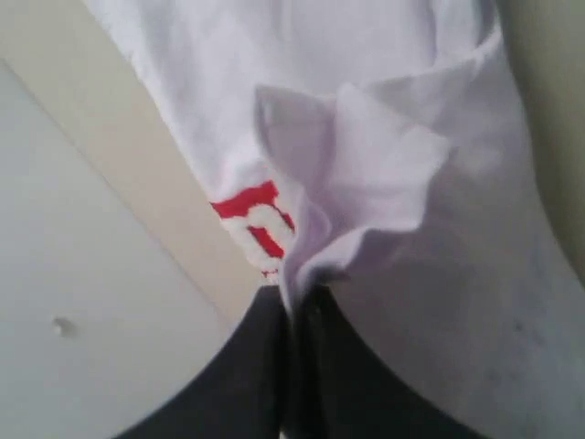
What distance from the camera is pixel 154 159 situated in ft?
1.19

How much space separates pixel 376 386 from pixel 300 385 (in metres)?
0.04

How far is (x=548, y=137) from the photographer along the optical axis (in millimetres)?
166

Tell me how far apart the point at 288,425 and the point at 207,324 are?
440mm

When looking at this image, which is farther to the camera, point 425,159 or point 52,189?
point 52,189

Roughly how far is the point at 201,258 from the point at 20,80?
23.4cm

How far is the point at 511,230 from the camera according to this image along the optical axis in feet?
0.47

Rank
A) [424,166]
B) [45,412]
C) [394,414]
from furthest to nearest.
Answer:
[45,412], [424,166], [394,414]

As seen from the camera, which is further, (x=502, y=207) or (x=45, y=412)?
(x=45, y=412)

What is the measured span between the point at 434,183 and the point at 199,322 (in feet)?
1.43

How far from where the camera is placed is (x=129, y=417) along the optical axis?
1.486 ft

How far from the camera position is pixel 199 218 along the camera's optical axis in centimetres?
38.3

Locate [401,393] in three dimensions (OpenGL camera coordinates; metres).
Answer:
(0.017, -0.030, -0.070)

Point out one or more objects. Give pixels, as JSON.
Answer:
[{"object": "red logo", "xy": [256, 219]}]

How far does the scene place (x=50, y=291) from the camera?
1.417ft

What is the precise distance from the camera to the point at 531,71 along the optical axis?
0.15 m

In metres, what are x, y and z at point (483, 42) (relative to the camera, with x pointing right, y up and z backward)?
(0.053, 0.043, -0.124)

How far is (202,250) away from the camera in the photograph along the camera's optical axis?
0.42 meters
